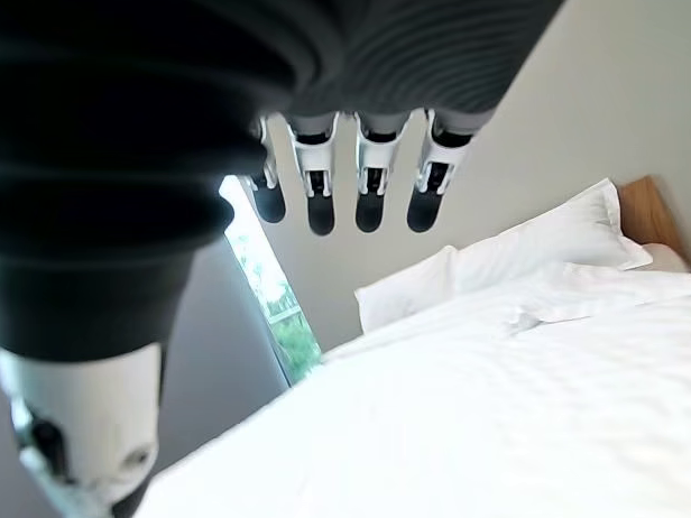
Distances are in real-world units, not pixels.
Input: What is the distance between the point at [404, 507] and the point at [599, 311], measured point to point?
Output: 23.8in
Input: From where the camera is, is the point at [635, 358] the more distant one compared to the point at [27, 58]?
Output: yes
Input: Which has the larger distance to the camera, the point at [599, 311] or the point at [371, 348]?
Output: the point at [371, 348]
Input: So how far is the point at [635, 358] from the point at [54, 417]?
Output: 26.6in
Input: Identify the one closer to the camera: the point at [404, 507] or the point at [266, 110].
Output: the point at [266, 110]
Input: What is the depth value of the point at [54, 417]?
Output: 2.6in
